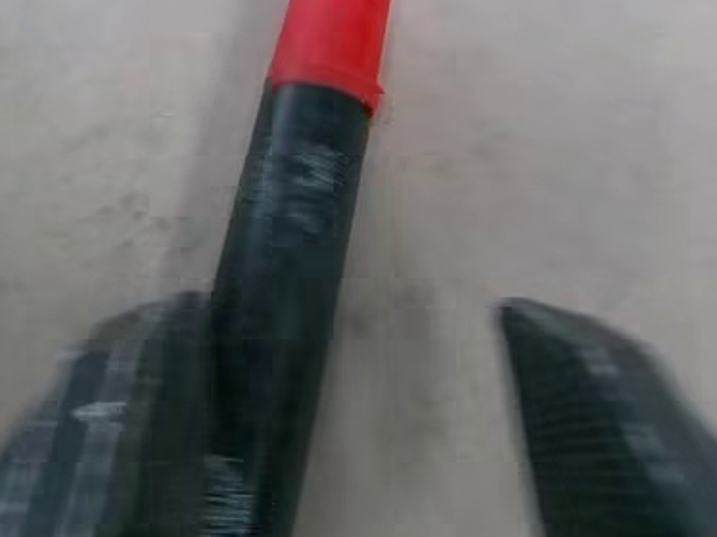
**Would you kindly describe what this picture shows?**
A blurry close-up shows a black, red-ended marker-like object on a pale greyish surface, with two dark ribbed gripper fingers at the lower edge.

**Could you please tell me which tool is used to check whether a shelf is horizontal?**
A spirit level

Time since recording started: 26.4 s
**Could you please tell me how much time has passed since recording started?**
26.4 seconds have passed since recording started.

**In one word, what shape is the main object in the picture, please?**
Cylindrical

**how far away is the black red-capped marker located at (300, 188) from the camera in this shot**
105 millimeters

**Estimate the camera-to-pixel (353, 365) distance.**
112 millimeters

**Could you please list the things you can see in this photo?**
I can see a black marker-like object with a red end, two dark gripper fingers and a pale surface.

